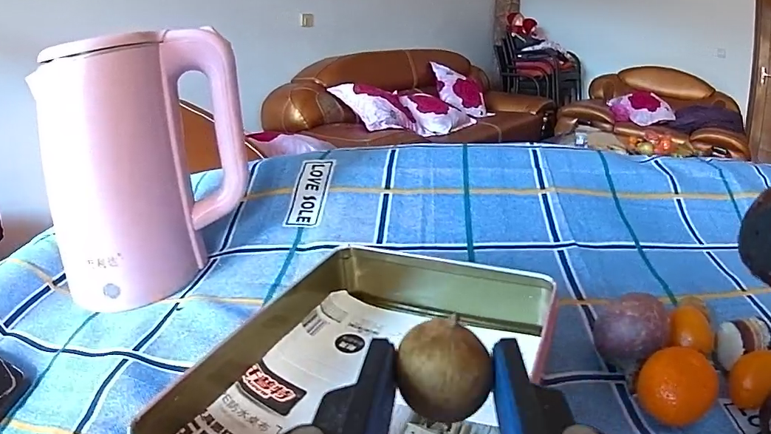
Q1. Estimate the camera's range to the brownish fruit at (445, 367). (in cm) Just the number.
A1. 10.8

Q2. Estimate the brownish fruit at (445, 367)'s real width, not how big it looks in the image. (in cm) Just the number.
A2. 2.7

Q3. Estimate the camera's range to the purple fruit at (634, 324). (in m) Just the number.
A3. 0.232

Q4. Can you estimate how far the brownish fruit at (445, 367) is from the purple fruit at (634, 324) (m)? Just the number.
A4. 0.163

